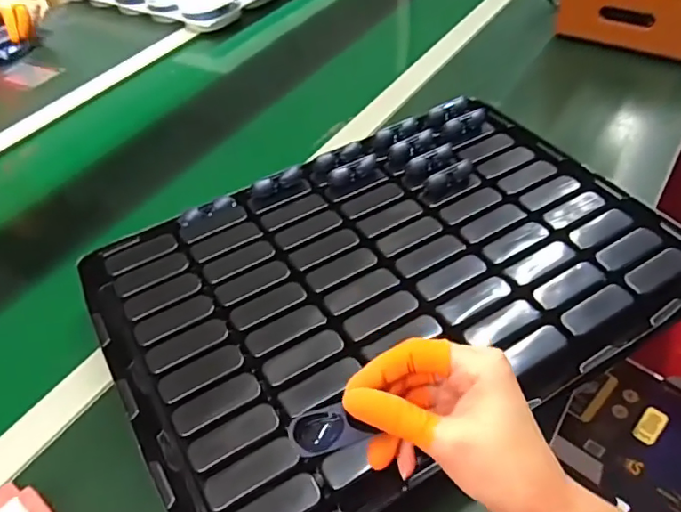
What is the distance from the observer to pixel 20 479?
413mm

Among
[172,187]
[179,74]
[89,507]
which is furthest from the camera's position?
[179,74]

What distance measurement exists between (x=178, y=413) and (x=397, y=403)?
198 mm

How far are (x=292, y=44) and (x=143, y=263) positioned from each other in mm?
937

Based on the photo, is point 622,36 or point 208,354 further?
point 622,36

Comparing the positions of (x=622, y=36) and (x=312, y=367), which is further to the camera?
(x=622, y=36)

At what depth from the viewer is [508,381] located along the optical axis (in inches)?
10.20

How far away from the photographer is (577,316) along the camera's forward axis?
41.3 centimetres

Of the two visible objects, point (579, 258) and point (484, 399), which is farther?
point (579, 258)

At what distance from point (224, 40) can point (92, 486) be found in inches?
33.55

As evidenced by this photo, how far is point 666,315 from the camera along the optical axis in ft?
1.348

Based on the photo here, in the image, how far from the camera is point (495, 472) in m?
0.244

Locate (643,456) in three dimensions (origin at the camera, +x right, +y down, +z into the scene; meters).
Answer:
(0.554, 0.367, 0.925)

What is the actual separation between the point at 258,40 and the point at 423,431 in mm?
999

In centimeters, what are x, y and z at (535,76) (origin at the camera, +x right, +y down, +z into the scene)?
(28.9, -26.2, 80.5)

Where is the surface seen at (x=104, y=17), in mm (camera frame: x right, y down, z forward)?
(-458, -458, 1111)

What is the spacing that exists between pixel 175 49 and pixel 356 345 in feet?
2.566

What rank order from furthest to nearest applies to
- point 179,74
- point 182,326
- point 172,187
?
point 179,74, point 172,187, point 182,326

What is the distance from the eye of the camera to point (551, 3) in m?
0.897

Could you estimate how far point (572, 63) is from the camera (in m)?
0.805

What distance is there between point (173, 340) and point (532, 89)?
2.058ft

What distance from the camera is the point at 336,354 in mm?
408

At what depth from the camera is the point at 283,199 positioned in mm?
547
